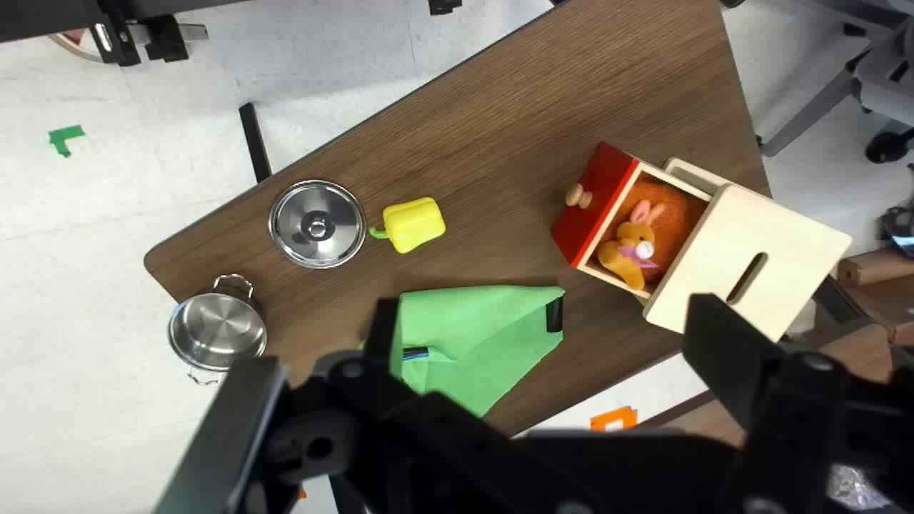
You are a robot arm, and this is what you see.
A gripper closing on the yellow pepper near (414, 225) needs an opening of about 4.9 centimetres.
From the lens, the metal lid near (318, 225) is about 55.9 centimetres away.
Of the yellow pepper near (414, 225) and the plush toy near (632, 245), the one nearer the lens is the plush toy.
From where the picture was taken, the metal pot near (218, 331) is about 58.9 centimetres away.
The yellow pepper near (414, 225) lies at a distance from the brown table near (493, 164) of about 10.4 centimetres.
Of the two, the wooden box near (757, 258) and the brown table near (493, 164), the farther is the brown table.
